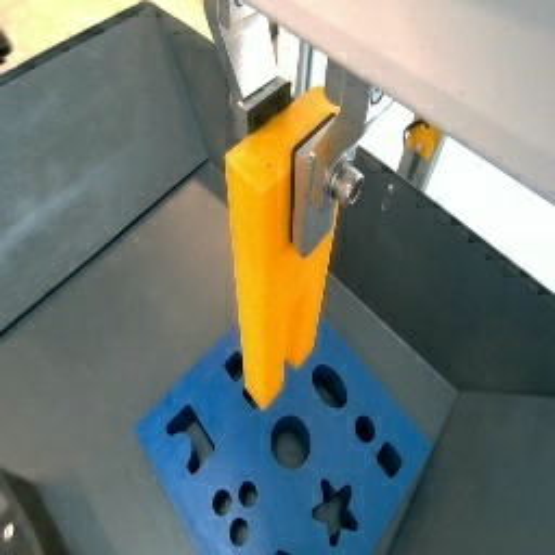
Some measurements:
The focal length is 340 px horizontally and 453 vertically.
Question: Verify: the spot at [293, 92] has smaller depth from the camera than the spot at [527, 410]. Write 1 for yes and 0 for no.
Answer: 0

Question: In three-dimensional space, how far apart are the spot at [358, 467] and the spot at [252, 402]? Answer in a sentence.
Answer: The Euclidean distance from the spot at [358, 467] to the spot at [252, 402] measures 5.1 inches.

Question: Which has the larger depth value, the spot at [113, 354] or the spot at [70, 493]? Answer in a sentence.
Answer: Between the spot at [113, 354] and the spot at [70, 493], the more distant from the lens is the spot at [113, 354].

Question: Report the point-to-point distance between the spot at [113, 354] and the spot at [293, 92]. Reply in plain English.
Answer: Straight-line distance, the spot at [113, 354] to the spot at [293, 92]: 14.9 inches.

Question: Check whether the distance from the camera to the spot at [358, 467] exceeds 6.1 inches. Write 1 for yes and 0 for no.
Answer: 1

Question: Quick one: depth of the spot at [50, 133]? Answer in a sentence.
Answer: From where the picture was taken, the spot at [50, 133] is about 18.8 inches away.

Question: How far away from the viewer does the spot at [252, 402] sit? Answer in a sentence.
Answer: Along the camera's viewing axis, the spot at [252, 402] is 15.8 inches out.

